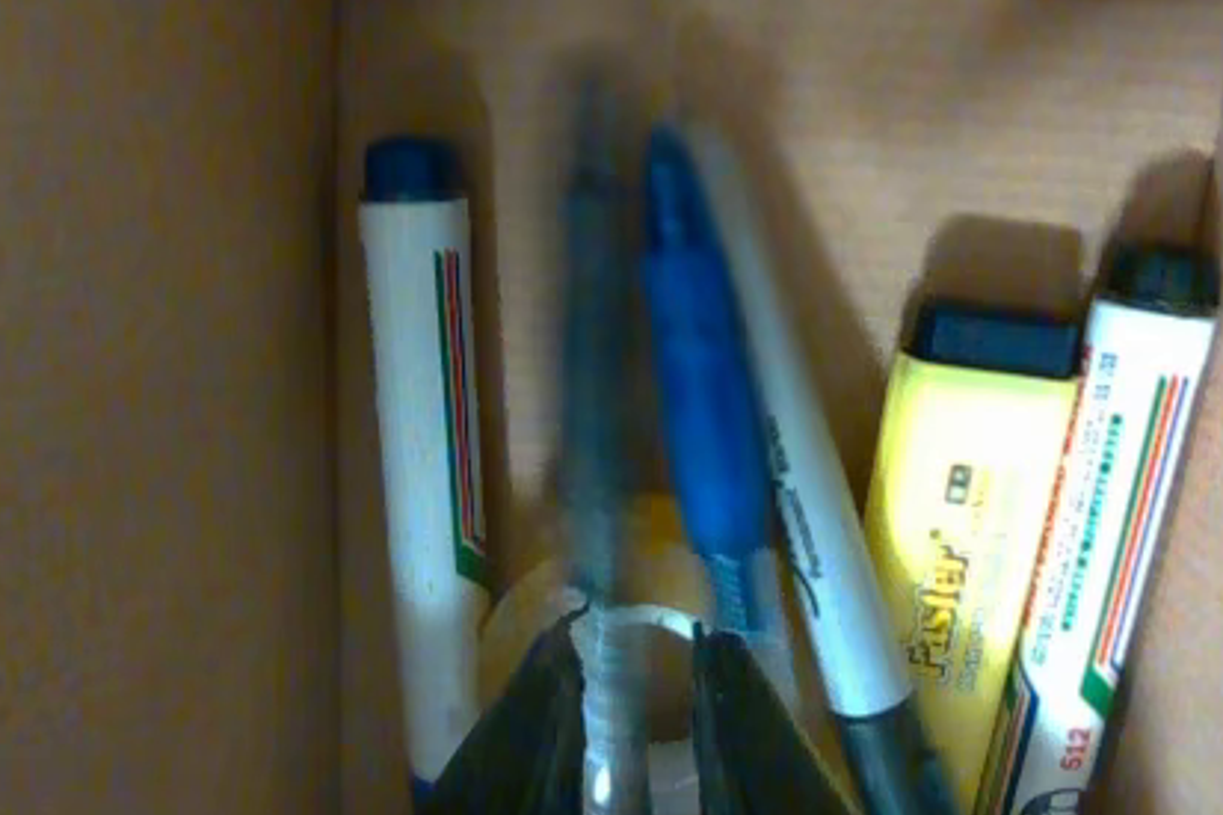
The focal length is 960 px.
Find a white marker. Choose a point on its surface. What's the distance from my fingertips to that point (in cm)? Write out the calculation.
Where the fingertips would meet: at (641, 679), depth: about 9.5 cm
White marker: at (424, 401), depth: about 13.7 cm
Forward = object depth - fingertip depth = 13.7 - 9.5 = 4.2 cm
Right of the fingertips: about -3.1 cm
Down from the fingertips: about -2.4 cm
Distance = sqrt(forward^2 + right^2 + down^2) = sqrt(4.2^2 + (-3.1)^2 + (-2.4)^2) = 5.7 cm
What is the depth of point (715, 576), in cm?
13.9
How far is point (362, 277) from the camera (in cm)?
14.4
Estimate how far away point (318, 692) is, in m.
0.152
